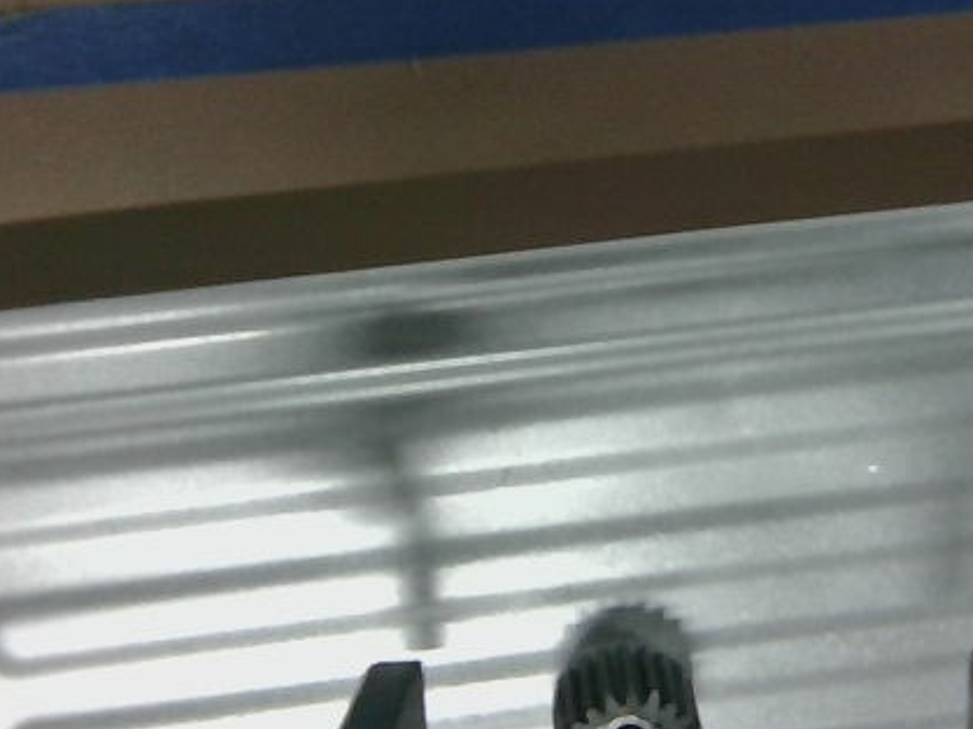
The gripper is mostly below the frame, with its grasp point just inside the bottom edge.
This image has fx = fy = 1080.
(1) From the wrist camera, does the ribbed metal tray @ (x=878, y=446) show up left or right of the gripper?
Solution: right
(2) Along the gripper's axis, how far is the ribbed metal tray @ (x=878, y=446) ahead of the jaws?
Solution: roughly 6 millimeters
